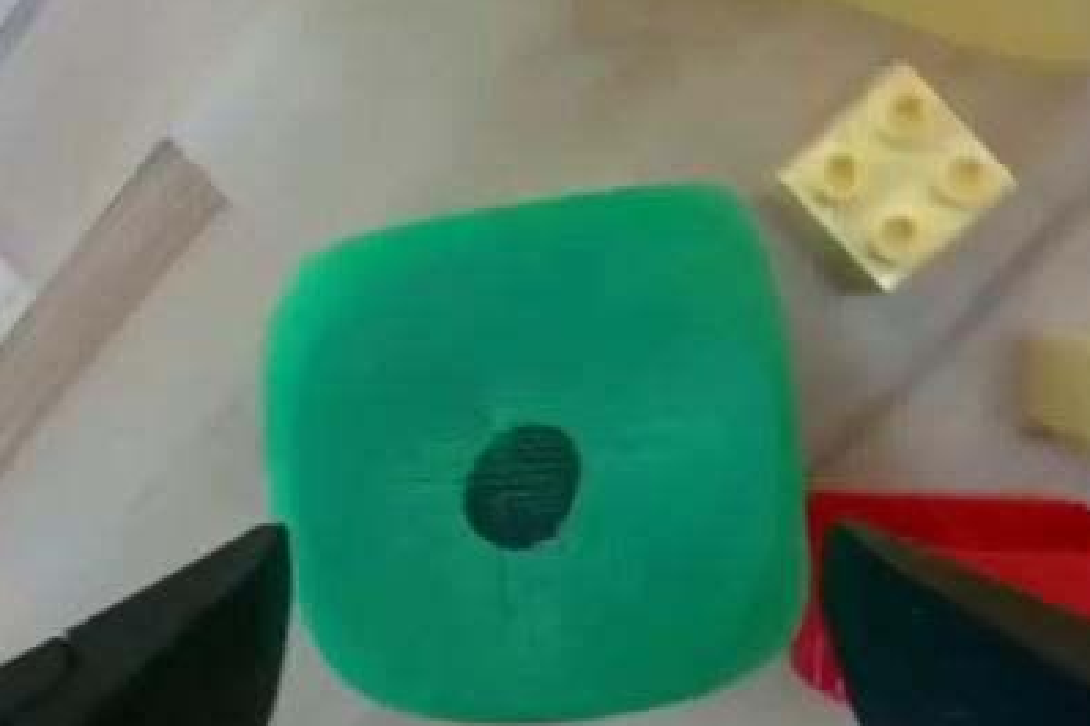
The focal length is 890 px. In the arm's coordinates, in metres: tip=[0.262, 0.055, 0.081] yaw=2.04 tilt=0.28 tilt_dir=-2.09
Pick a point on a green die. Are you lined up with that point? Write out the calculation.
Green die: at (529, 461)
Where the gripper would land: (572, 521)
Offset right in the image ~ -0.006 m
Offset up in the image ~ 0.008 m
Image right, in the arm's axes = (cos(yaw), sin(yaw)) = (cos(2.04), sin(2.04)) = (-0.452, 0.892)
Image up, in the arm's axes = (-sin(yaw), cos(yaw)) = (-0.892, -0.452)
Move = offset right * image right + offset up * image up = -0.006 * (-0.452, 0.892) + 0.008 * (-0.892, -0.452) = (-0.004, -0.009) m
Goal = tip + move = (0.262, 0.055) + (-0.004, -0.009) = (0.258, 0.046) m
Distance to move = sqrt((-0.004)**2 + (-0.009)**2) = 0.010 m
Lined up (within 0.02 m)? 0.010 < 0.02, so yes
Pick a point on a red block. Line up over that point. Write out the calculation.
Red block: at (1080, 579)
Where the gripper would land: (572, 521)
Offset right in the image ~ 0.091 m
Offset up in the image ~ -0.020 m
Image right, in the arm's axes = (cos(yaw), sin(yaw)) = (cos(2.04), sin(2.04)) = (-0.452, 0.892)
Image up, in the arm's axes = (-sin(yaw), cos(yaw)) = (-0.892, -0.452)
Move = offset right * image right + offset up * image up = 0.091 * (-0.452, 0.892) + (-0.020) * (-0.892, -0.452) = (-0.023, 0.090) m
Goal = tip + move = (0.262, 0.055) + (-0.023, 0.090) = (0.239, 0.145) m
Distance to move = sqrt((-0.023)**2 + 0.090**2) = 0.093 m
Lined up before moving (within 0.02 m)? 0.093 >= 0.02, so no
